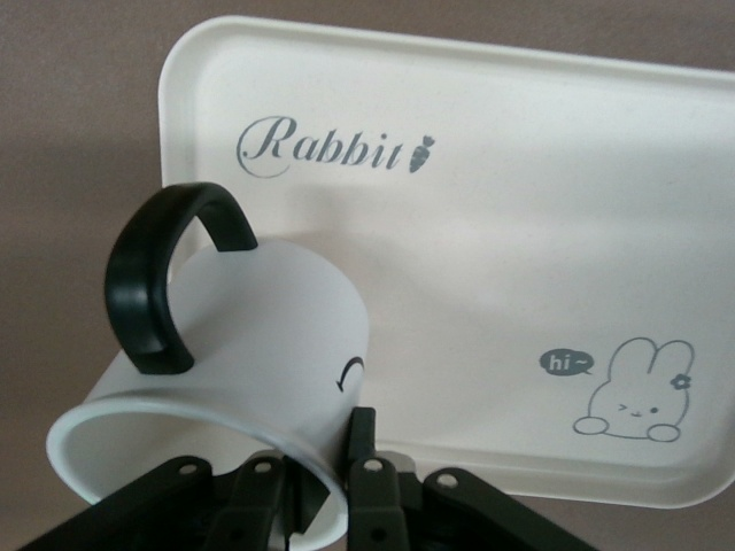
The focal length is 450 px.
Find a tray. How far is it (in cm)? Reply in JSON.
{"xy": [524, 207], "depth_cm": 20.0}
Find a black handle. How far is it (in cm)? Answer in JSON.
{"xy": [136, 297], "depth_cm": 10.9}
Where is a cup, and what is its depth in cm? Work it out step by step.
Position in the image: (238, 362)
Edge pixels: (116, 334), (359, 391)
Size in pixels = sqrt((359 - 116)^2 + (391 - 334)^2) = 250 px
Real size ≈ 7.9 cm
Depth = focal length * real size / size in pixels = 450 * 7.9 / 250 = 14.2 cm
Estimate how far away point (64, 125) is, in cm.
19.9
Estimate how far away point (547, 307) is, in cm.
21.7
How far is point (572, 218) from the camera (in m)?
0.201
